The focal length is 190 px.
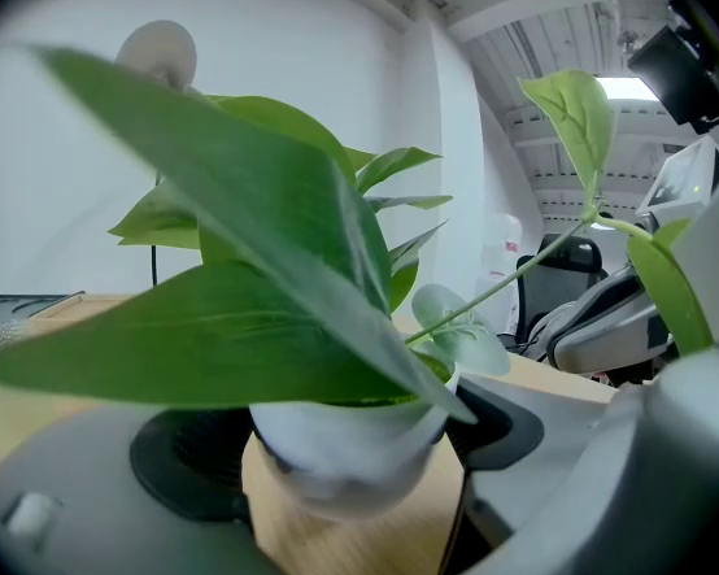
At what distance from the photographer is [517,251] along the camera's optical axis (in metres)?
1.194

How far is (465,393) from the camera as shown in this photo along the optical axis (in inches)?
3.17

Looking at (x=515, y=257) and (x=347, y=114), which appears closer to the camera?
(x=347, y=114)

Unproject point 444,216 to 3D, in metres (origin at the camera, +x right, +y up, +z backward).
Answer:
(0.373, 0.310, -0.798)

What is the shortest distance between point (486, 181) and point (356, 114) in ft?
5.025

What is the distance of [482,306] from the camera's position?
1.295 m

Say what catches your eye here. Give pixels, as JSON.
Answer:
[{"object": "small white pot", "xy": [344, 448]}]

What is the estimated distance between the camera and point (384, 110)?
2.592 feet

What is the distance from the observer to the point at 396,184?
93.0 centimetres

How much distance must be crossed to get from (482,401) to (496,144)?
2725 millimetres

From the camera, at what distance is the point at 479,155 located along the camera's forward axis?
96.4 centimetres

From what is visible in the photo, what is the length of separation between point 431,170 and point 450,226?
10.52 inches

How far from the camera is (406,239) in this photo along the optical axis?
2.974ft

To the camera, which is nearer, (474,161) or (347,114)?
(347,114)

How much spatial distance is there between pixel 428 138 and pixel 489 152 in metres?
1.461

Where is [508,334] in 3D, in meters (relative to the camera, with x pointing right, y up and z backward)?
(0.647, -0.202, -0.738)

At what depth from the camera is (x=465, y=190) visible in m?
0.886
